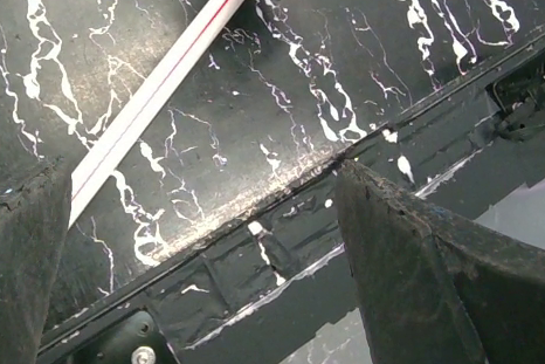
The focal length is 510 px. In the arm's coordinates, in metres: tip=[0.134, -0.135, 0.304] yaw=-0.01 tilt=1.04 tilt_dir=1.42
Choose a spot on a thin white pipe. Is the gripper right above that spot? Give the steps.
Thin white pipe: pixel (107, 153)
Going straight down, the gripper lands at: (124, 178)
Offset right in the picture ≈ -0.016 m
Offset up in the picture ≈ 0.020 m
Picture right, in the arm's axes = (cos(yaw), sin(yaw)) = (cos(-0.01), sin(-0.01)) = (1.000, -0.010)
Picture up, in the arm's axes = (-sin(yaw), cos(yaw)) = (0.010, 1.000)
Move = offset right * picture right + offset up * picture up = -0.016 * (1.000, -0.010) + 0.020 * (0.010, 1.000) = (-0.016, 0.020) m
New position = tip + move = (0.134, -0.135) + (-0.016, 0.020) = (0.118, -0.115) m
Distance to move = sqrt((-0.016)^2 + 0.020^2) = 0.026 m
Lined up (within 0.02 m)? 0.026 >= 0.02, so no
